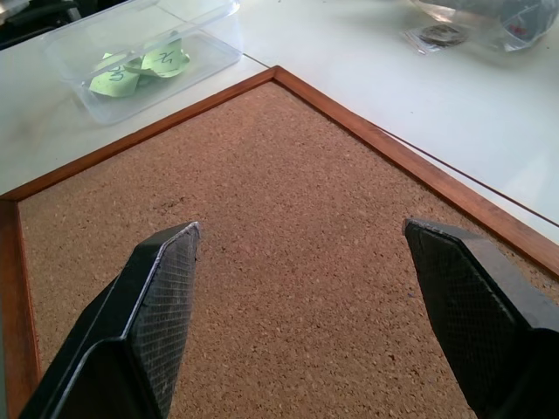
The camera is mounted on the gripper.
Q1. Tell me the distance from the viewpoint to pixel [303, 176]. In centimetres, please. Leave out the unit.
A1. 26.3

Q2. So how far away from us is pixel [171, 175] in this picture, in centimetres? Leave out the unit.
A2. 28.7

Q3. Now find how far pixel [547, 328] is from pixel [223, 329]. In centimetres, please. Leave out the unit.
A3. 16.5

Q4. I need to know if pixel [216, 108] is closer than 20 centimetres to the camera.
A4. Nope.

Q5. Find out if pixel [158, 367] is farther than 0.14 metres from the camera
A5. Nope.

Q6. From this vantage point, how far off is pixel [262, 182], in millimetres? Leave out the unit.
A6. 266

